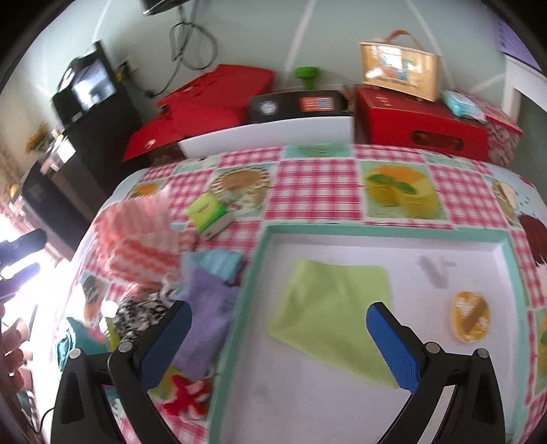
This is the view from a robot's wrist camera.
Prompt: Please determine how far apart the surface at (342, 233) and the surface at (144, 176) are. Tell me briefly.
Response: About 48.3 cm.

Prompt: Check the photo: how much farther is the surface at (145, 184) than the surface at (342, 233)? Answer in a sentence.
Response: The surface at (145, 184) sits 20.6 cm further back.

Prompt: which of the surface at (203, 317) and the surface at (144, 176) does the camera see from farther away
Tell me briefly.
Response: The surface at (144, 176).

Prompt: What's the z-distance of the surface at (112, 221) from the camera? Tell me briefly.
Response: About 17.8 cm from the camera.

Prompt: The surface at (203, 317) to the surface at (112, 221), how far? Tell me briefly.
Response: Around 14.6 cm.

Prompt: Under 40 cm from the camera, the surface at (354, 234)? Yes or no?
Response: yes

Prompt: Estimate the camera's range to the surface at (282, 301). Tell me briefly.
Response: Somewhere near 18.9 cm.

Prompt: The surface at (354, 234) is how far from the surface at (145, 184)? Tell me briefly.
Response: Roughly 44.9 cm in a straight line.

